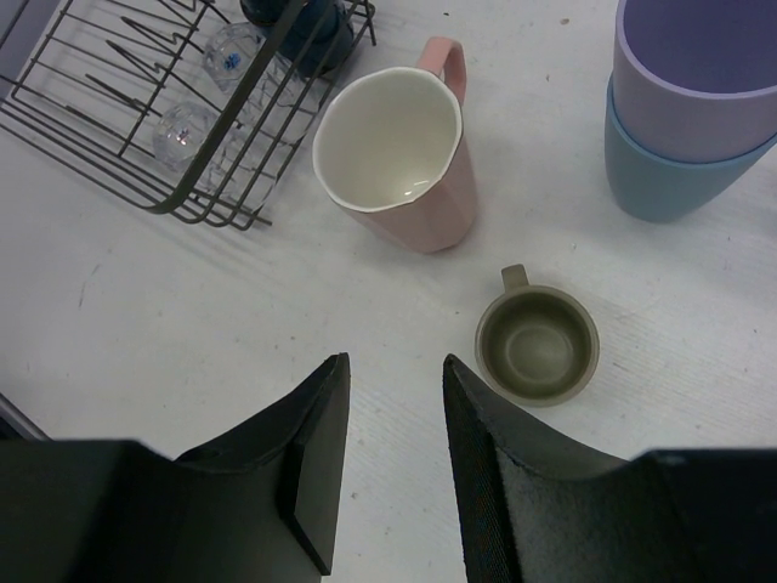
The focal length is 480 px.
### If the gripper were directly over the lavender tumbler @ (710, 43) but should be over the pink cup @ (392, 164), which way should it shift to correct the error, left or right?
left

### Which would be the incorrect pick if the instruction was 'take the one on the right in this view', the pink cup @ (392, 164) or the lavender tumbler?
the pink cup

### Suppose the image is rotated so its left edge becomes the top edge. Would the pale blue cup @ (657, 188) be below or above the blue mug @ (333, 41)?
below

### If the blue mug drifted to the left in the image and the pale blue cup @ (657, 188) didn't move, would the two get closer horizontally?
no

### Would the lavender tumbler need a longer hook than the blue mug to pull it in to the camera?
no

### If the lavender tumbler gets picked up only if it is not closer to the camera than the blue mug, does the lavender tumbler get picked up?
no

